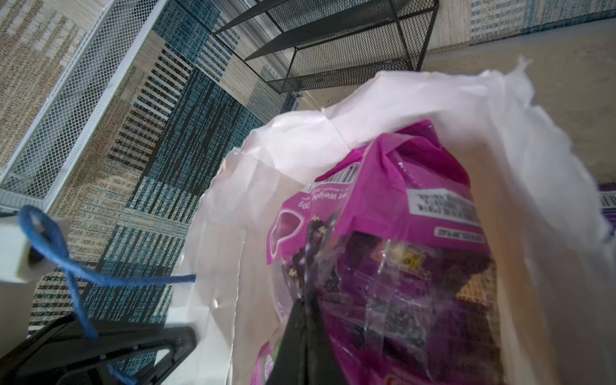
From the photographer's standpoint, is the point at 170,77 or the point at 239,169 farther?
the point at 170,77

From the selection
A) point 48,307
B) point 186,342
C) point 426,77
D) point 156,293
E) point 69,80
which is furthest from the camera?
point 156,293

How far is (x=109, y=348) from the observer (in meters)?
0.128

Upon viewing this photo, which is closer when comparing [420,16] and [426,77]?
[426,77]

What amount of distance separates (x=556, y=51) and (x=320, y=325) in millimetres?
467

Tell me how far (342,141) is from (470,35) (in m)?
0.410

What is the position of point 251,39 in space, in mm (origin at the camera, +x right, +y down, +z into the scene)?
(-135, -359, 551)

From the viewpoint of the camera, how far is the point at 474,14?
351mm

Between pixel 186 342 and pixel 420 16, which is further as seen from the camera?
pixel 420 16

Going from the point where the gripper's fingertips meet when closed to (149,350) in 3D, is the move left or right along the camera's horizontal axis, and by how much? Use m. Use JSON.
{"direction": "left", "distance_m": 0.098}

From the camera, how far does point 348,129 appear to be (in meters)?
0.143

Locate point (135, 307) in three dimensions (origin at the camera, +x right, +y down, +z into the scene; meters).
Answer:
(-0.381, 0.247, 0.486)

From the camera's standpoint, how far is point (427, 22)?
1.109 feet

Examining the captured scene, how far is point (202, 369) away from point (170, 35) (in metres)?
0.548

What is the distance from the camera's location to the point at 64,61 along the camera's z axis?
34.9 cm

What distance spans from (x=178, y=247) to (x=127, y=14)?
435 mm

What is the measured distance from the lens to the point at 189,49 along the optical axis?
0.475 metres

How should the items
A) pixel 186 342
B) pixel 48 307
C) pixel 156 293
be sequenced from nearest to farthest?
pixel 186 342 < pixel 48 307 < pixel 156 293

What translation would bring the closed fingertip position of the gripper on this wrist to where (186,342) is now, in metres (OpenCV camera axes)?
(-0.079, 0.047, 0.053)

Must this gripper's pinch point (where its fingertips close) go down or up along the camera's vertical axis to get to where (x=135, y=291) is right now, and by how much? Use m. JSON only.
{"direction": "down", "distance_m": 0.161}

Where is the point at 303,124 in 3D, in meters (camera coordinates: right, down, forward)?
(0.000, -0.042, 0.150)

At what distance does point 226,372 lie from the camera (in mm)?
161

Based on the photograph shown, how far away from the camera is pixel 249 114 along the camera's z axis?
1.981 ft

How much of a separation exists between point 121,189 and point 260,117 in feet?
1.204

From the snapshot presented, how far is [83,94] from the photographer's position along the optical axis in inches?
13.13

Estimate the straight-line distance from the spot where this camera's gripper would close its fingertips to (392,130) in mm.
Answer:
107

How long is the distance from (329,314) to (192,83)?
55.1cm
